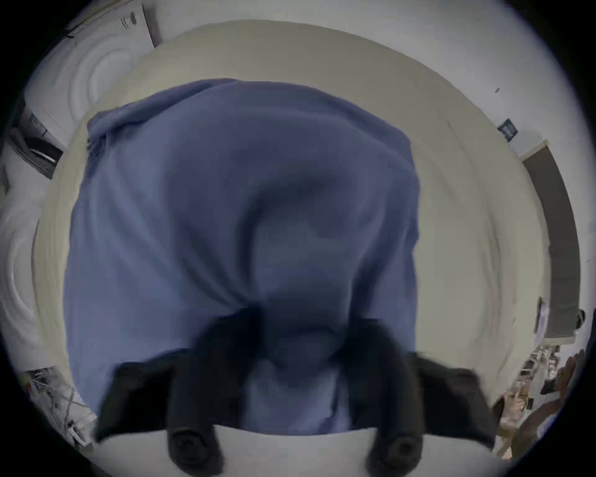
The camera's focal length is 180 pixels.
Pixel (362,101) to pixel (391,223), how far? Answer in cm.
15.1
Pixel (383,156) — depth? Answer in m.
0.128
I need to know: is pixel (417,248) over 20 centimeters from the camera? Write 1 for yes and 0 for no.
0
